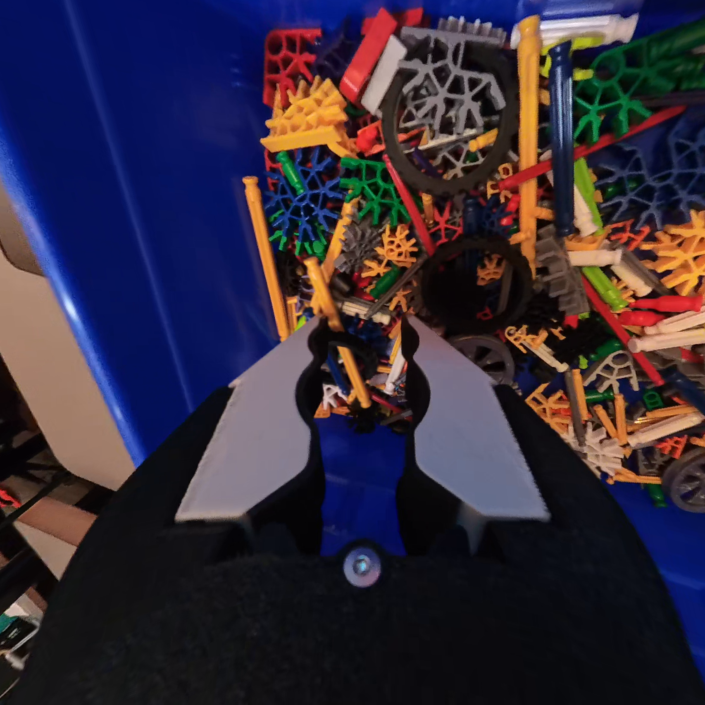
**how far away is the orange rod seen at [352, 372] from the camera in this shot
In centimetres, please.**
I'd estimate 16.5 cm.

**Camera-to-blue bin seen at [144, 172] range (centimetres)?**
10.5 cm, roughly.

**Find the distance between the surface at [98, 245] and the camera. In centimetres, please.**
9.8 cm or so.

